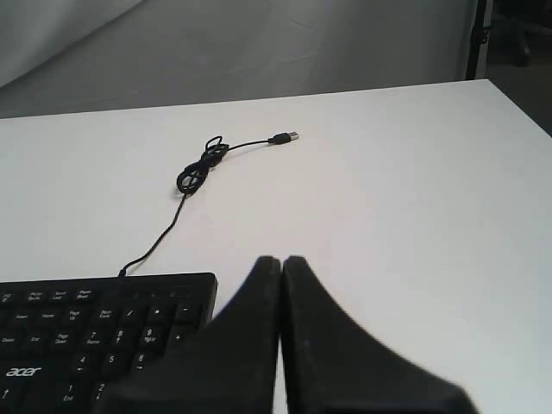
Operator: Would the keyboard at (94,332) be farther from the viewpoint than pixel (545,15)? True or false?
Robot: False
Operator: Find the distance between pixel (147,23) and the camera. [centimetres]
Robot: Around 99.0 centimetres
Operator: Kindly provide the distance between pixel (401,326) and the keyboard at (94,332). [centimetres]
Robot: Around 20.9 centimetres
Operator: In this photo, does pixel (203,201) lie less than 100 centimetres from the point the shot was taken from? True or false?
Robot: True
